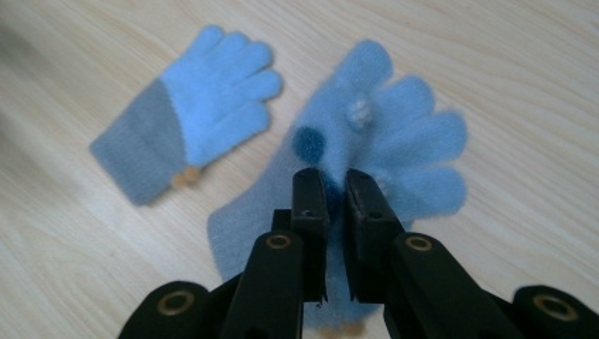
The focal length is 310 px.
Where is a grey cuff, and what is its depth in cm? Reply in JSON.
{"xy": [137, 150], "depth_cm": 19.6}
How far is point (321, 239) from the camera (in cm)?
6.7
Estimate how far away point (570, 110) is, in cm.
20.5
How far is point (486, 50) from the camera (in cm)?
21.6
